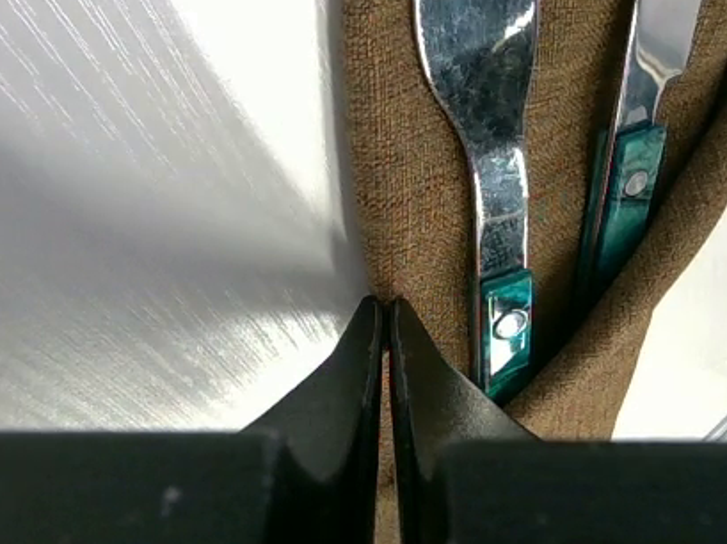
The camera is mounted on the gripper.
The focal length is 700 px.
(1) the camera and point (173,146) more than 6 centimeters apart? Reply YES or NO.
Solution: YES.
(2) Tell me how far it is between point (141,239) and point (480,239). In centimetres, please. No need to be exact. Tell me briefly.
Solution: The estimated distance from point (480,239) to point (141,239) is 7 centimeters.
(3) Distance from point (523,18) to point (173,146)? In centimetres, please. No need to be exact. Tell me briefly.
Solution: The vector from point (173,146) to point (523,18) has a length of 6 centimeters.
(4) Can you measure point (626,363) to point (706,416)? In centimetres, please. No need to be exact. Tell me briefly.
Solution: The direct distance between point (626,363) and point (706,416) works out to 19 centimeters.
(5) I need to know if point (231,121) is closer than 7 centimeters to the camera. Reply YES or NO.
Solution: NO.
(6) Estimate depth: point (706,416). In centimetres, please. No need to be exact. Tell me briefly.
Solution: The distance from the camera to point (706,416) is 34 centimeters.
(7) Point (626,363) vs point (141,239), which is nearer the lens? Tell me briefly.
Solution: The nearer to the camera, of point (626,363) and point (141,239), is point (141,239).
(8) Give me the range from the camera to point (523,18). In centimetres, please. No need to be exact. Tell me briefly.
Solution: Point (523,18) has a depth from the camera of 12 centimeters.
